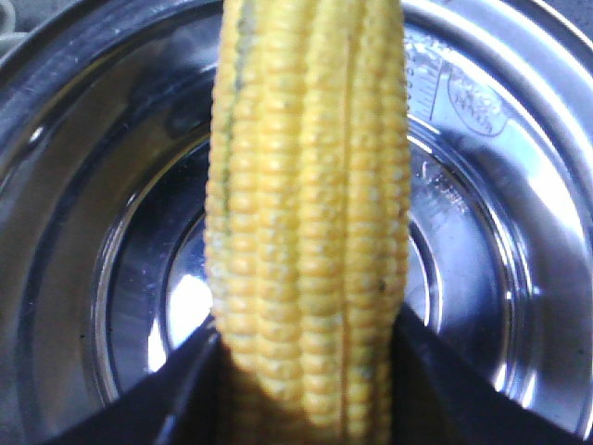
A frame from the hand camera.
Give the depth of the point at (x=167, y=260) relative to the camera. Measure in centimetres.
23.0 cm.

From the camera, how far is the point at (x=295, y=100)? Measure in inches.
3.4 in.

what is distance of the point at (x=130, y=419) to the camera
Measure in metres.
0.070 m.

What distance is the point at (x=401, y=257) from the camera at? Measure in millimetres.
93 mm.

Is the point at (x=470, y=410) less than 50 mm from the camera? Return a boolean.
False

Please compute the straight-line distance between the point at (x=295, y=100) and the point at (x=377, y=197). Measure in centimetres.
2.5 cm.

